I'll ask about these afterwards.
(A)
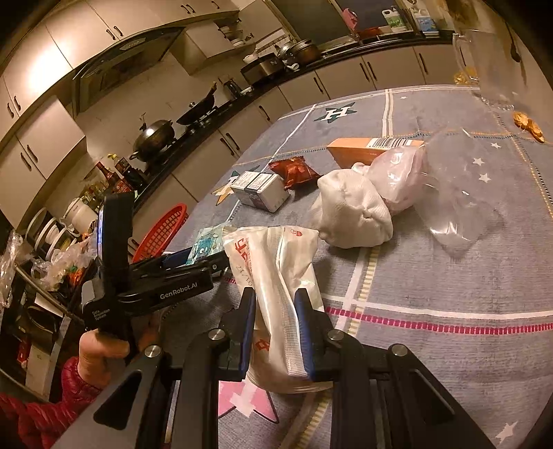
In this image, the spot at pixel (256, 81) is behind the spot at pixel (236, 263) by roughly 1260 mm.
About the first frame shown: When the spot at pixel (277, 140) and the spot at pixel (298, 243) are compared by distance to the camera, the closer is the spot at pixel (298, 243).
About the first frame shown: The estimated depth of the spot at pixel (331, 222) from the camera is 151 mm.
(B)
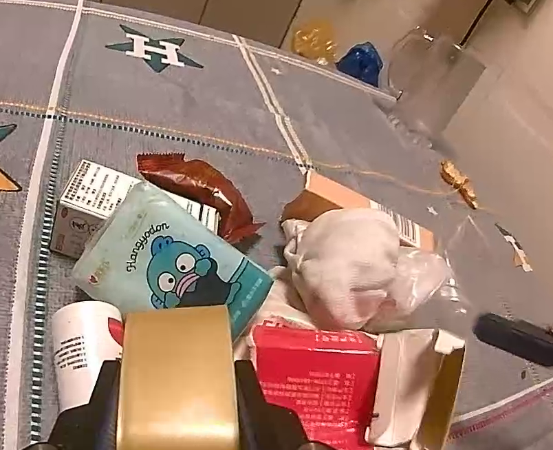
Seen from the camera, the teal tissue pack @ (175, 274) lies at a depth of 169 mm.
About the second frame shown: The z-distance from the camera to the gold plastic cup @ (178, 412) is 95 mm.
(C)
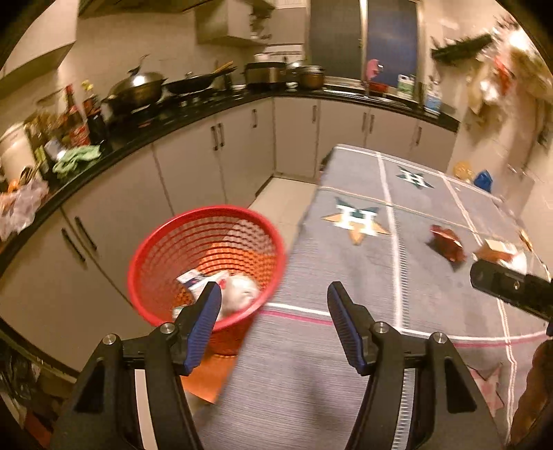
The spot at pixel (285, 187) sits 1754 mm from the camera.
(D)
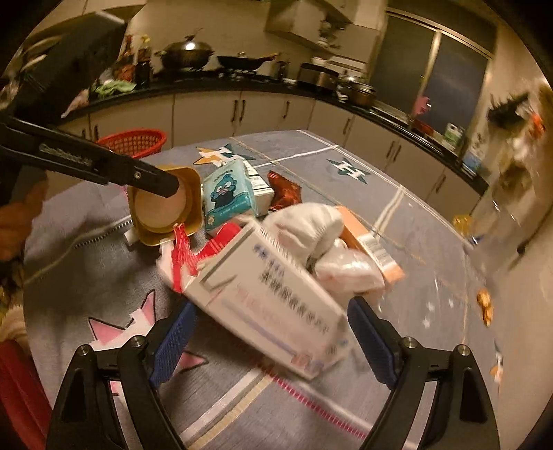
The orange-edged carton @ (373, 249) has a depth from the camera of 186 mm.
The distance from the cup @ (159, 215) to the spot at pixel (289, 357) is 151 mm.
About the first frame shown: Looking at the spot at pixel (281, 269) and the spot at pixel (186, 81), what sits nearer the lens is the spot at pixel (281, 269).
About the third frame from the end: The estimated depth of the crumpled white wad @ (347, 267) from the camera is 198 mm.
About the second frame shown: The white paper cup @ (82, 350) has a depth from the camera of 137 mm.
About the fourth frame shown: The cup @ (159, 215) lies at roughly 165 mm from the camera.
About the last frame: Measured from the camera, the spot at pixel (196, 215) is 186 mm away.
